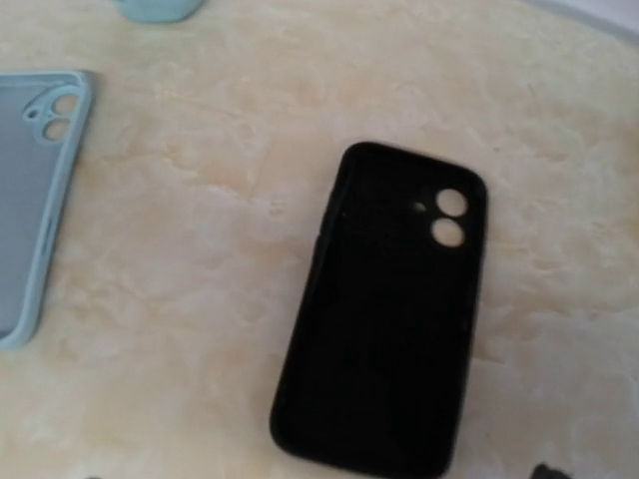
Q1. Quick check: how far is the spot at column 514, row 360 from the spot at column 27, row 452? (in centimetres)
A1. 21.8 centimetres

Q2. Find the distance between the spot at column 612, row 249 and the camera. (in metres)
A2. 0.254 metres

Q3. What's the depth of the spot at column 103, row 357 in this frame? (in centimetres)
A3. 20.6 centimetres

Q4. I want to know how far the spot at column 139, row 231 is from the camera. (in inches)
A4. 9.2 inches

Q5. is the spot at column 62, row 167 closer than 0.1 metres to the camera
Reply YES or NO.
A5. NO

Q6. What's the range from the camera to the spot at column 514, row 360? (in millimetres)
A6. 223 millimetres

